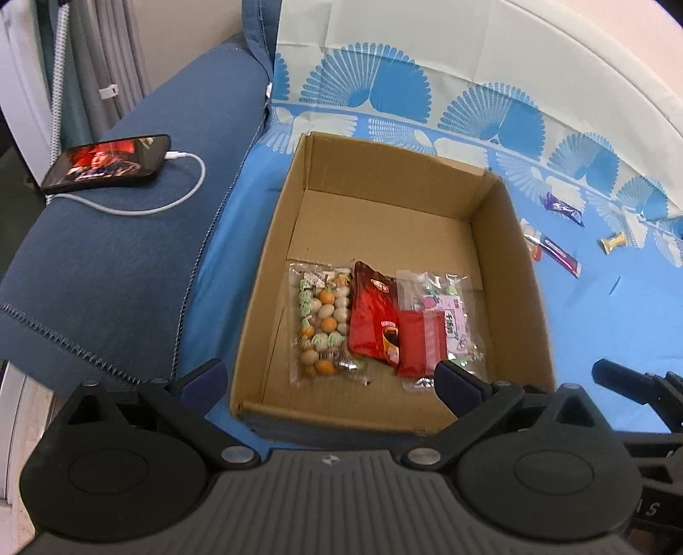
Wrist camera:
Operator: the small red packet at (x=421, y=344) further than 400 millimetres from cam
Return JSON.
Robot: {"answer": false}
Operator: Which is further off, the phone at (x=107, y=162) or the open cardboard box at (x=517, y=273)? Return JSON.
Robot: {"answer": "open cardboard box"}
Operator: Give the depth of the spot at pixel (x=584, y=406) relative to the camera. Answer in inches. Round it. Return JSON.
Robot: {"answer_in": 3}
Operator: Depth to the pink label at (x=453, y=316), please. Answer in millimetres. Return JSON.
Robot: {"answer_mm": 355}
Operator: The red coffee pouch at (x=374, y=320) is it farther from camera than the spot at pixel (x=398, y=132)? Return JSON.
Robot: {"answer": false}
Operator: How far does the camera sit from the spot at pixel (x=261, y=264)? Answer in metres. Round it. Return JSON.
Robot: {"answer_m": 0.26}
